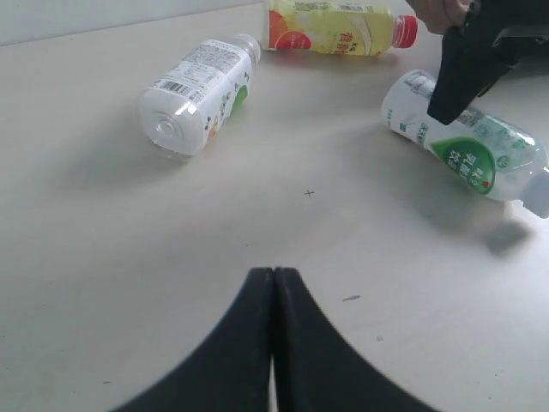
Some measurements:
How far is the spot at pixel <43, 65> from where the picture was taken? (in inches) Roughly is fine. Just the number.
19

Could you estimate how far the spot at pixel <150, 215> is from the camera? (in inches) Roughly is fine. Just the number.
13

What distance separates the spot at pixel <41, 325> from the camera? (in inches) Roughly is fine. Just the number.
11

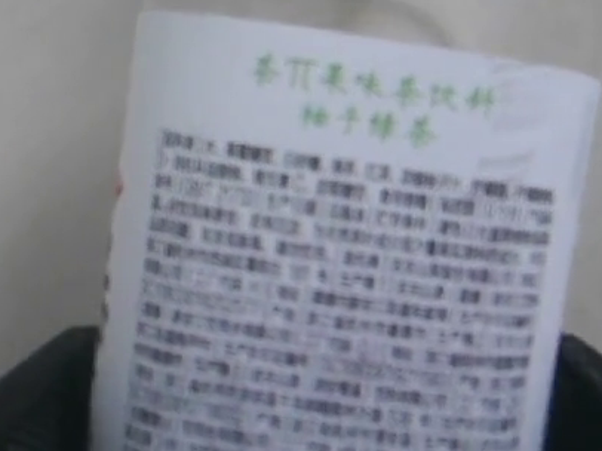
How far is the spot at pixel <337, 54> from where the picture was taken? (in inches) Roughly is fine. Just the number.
3

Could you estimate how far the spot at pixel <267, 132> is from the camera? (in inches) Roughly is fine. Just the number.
3

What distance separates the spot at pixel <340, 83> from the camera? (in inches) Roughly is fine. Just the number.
3

